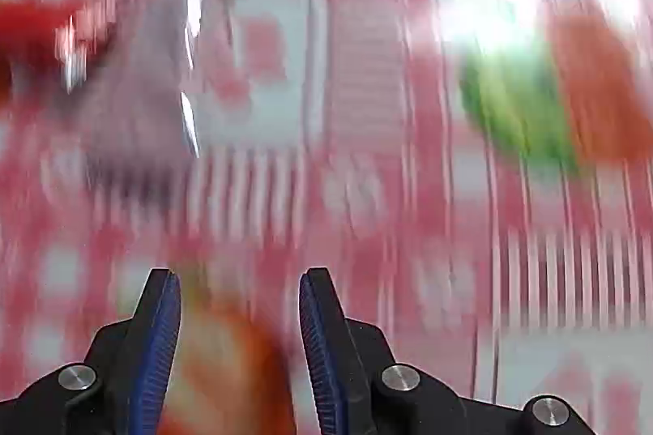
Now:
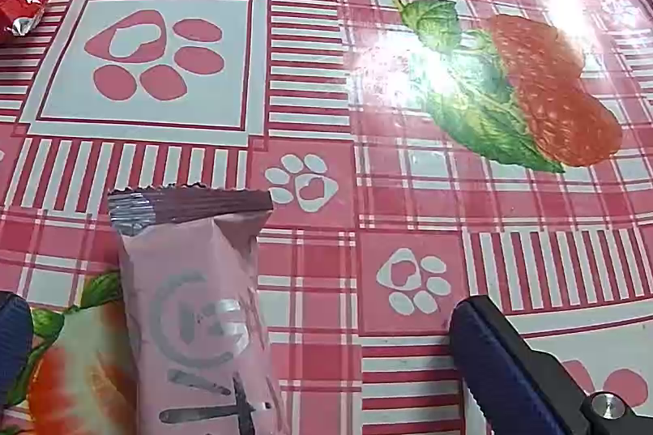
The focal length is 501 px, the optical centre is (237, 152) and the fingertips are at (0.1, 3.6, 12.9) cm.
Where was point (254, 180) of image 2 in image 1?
[312, 187]
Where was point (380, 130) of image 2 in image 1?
[428, 136]
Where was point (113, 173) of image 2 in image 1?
[187, 180]
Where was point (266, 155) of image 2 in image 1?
[323, 162]
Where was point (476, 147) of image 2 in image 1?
[517, 154]
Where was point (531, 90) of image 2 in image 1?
[577, 91]
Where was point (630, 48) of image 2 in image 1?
out of view
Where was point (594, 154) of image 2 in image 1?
[630, 162]
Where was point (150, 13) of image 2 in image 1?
[216, 10]
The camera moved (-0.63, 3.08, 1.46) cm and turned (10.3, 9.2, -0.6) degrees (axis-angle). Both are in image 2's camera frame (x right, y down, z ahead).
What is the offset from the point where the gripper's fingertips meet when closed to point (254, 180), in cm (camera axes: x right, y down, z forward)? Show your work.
In image 1: (312, 187)
Lens distortion: small
Without the rotation = (312, 187) rotated by (-10.3, -9.2, 0.6) degrees = (231, 279)
Disparity in y = 279 - 180 = 99 px
Pixels from centre = 279 - 152 = 127 px
Depth = (focal length * move down - pixels from centre * move ahead) / disparity = (501 * 3.08 - 127 * 1.46) / 99 = (1543.08 - 185.42) / 99 = 1357.66 / 99 = 13.7 cm
Right of the camera = (x - centre x) * depth / focal length = (254 - 237) * 13.7 / 501 = 0.5 cm
Down from the camera = (y - centre y) * depth / focal length = (180 - 152) * 13.7 / 501 = 0.8 cm
From the fingertips = (right, down, depth) - fingertips = (0.5, 0.8, 13.7) - (0.1, 3.6, 12.9) = (0.4, -2.8, 0.8) cm
Between the fingers? no
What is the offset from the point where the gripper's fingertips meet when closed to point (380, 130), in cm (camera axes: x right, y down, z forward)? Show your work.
In image 1: (428, 136)
Lens distortion: small
Without the rotation = (428, 136) rotated by (-10.3, -9.2, 0.6) degrees = (341, 227)
Disparity in y = 227 - 130 = 97 px
Pixels from centre = 227 - 152 = 75 px
Depth = (focal length * move down - pixels from centre * move ahead) / disparity = (501 * 3.08 - 75 * 1.46) / 97 = (1543.08 - 109.5) / 97 = 1433.58 / 97 = 14.8 cm
Right of the camera = (x - centre x) * depth / focal length = (380 - 237) * 14.8 / 501 = 4.2 cm
Down from the camera = (y - centre y) * depth / focal length = (130 - 152) * 14.8 / 501 = -0.6 cm
From the fingertips = (right, down, depth) - fingertips = (4.2, -0.6, 14.8) - (0.1, 3.6, 12.9) = (4.1, -4.2, 1.9) cm
Between the fingers? no
